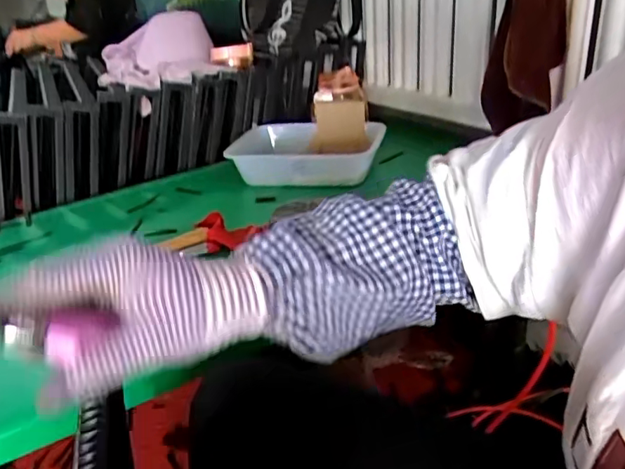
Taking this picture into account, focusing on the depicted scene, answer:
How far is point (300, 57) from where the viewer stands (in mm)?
1194

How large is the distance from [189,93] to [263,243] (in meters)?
0.796

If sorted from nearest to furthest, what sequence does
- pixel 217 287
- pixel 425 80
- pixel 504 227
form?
pixel 217 287
pixel 504 227
pixel 425 80

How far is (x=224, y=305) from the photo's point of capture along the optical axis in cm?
33.0

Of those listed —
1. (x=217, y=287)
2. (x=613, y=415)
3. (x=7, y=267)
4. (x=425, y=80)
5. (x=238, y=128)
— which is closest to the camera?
(x=613, y=415)

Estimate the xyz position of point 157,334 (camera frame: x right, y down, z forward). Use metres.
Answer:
(-0.087, 0.056, 0.307)

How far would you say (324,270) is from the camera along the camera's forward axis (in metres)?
0.350

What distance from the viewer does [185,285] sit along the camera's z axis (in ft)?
1.048

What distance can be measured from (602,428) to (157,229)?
726mm

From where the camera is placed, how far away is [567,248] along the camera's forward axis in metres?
0.338

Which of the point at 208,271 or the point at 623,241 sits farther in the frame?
the point at 208,271

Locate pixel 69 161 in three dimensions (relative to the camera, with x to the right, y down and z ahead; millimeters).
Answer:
(-458, -139, 1032)

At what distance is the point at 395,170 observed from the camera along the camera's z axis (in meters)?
1.062

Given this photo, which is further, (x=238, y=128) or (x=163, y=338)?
(x=238, y=128)

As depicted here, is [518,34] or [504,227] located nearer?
[504,227]

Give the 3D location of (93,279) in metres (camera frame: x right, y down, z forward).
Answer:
(-0.117, 0.024, 0.294)

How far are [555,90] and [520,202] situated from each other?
1.996 ft

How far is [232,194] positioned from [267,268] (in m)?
0.653

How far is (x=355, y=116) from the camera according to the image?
117.6cm

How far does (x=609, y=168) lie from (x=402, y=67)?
101.1 centimetres

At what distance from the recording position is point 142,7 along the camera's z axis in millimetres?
1686

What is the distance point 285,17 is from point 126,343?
3.355 ft

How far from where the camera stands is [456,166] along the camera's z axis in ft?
1.390
